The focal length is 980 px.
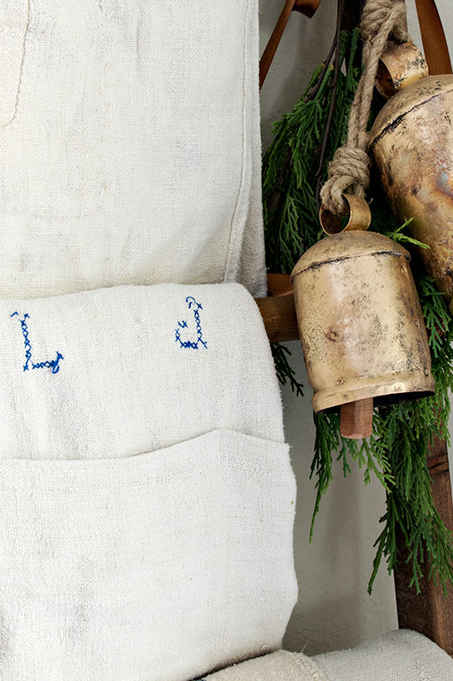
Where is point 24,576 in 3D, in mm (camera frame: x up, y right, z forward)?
(-126, -108, 532)

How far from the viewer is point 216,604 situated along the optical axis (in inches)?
23.7

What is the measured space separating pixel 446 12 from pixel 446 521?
16.7 inches

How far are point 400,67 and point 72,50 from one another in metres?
0.20

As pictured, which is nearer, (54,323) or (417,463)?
(54,323)

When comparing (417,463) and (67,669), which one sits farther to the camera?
(417,463)

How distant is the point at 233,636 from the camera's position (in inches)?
24.2

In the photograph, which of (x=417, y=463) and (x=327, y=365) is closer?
(x=327, y=365)

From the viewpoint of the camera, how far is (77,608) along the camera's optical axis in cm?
55

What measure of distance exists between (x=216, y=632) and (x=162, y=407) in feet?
0.47

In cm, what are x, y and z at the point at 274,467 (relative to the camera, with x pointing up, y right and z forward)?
(-8, 3, 63)

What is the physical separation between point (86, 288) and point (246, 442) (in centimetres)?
14

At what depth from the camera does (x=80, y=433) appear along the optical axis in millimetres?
556

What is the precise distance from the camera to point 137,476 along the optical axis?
57 centimetres

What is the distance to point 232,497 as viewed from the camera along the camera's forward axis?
0.61m

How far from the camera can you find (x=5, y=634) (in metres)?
0.53

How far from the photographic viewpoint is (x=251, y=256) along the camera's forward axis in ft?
2.16

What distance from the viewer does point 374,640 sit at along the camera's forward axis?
2.28 ft

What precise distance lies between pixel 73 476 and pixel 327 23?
41 centimetres

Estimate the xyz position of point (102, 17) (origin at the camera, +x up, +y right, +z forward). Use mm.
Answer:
(190, -73, 578)

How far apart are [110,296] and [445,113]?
0.73 ft
